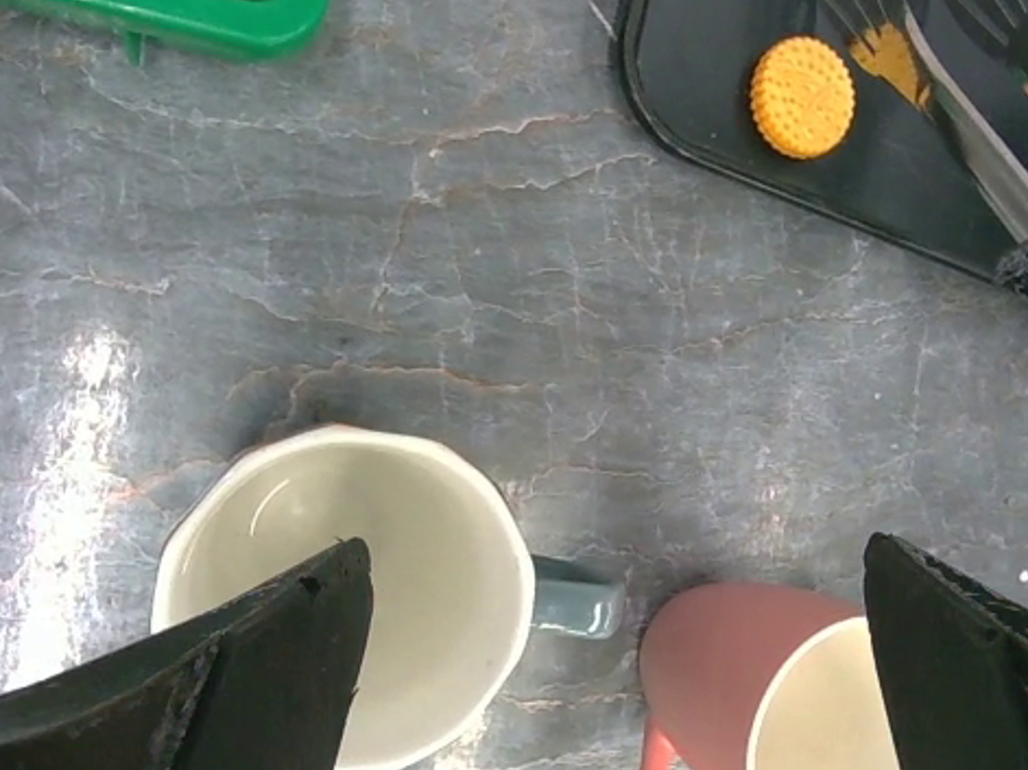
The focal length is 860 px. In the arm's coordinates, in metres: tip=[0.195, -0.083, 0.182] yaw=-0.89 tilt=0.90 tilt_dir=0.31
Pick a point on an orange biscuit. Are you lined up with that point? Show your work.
Orange biscuit: at (799, 90)
Where the gripper would land if it went straight down: (509, 523)
Gap right in the image ≈ 0.154 m
Gap up in the image ≈ 0.158 m
Image right, in the arm's axes = (cos(yaw), sin(yaw)) = (cos(-0.89), sin(-0.89)) = (0.629, -0.777)
Image up, in the arm's axes = (-sin(yaw), cos(yaw)) = (0.777, 0.629)
Move = gap right × image right + gap up × image up = 0.154 × (0.629, -0.777) + 0.158 × (0.777, 0.629) = (0.220, -0.020) m
Target = tip + move = (0.195, -0.083) + (0.220, -0.020) = (0.415, -0.103) m
Distance to move = √(0.220² + (-0.020)²) = 0.221 m
Lined up (within 0.02 m)? 0.221 ≥ 0.02, so no
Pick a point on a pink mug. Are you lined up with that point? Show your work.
Pink mug: at (760, 686)
Where the gripper would land if it went straight down: (509, 523)
Gap right in the image ≈ 0.082 m
Gap up in the image ≈ -0.056 m
Image right, in the arm's axes = (cos(yaw), sin(yaw)) = (cos(-0.89), sin(-0.89)) = (0.629, -0.777)
Image up, in the arm's axes = (-sin(yaw), cos(yaw)) = (0.777, 0.629)
Move = gap right × image right + gap up × image up = 0.082 × (0.629, -0.777) + (-0.056) × (0.777, 0.629) = (0.008, -0.099) m
Target = tip + move = (0.195, -0.083) + (0.008, -0.099) = (0.203, -0.182) m
Distance to move = √(0.008² + (-0.099)²) = 0.099 m
Lined up (within 0.02 m)? 0.099 ≥ 0.02, so no
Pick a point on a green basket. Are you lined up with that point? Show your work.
Green basket: at (271, 16)
Where the gripper would land if it went straight down: (509, 523)
Gap right in the image ≈ -0.050 m
Gap up in the image ≈ 0.132 m
Image right, in the arm's axes = (cos(yaw), sin(yaw)) = (cos(-0.89), sin(-0.89)) = (0.629, -0.777)
Image up, in the arm's axes = (-sin(yaw), cos(yaw)) = (0.777, 0.629)
Move = gap right × image right + gap up × image up = -0.050 × (0.629, -0.777) + 0.132 × (0.777, 0.629) = (0.071, 0.122) m
Target = tip + move = (0.195, -0.083) + (0.071, 0.122) = (0.266, 0.039) m
Distance to move = √(0.071² + 0.122²) = 0.141 m
Lined up (within 0.02 m)? 0.141 ≥ 0.02, so no
